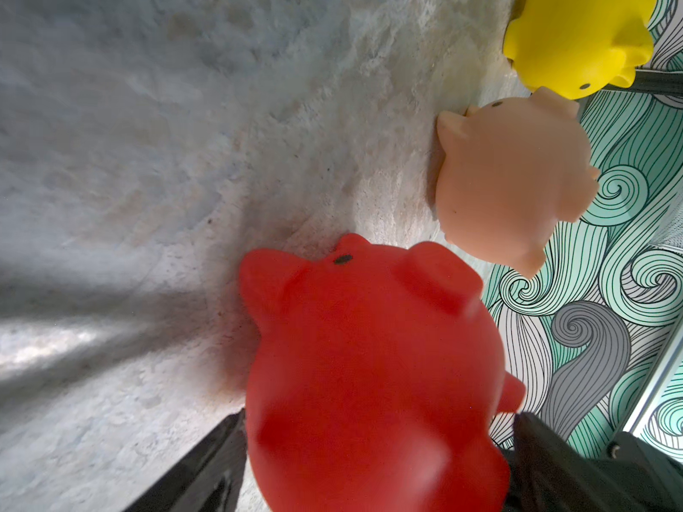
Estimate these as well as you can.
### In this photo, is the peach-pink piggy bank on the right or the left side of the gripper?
Right

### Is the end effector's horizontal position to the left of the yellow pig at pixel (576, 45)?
Yes

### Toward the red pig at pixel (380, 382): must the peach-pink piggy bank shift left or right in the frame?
Left

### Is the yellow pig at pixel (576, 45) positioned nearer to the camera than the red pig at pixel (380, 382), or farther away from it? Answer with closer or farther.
Farther

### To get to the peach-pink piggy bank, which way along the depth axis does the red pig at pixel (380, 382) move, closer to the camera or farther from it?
Farther

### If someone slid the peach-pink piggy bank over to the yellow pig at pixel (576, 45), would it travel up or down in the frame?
Up

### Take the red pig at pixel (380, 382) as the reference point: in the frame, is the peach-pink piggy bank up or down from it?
Up

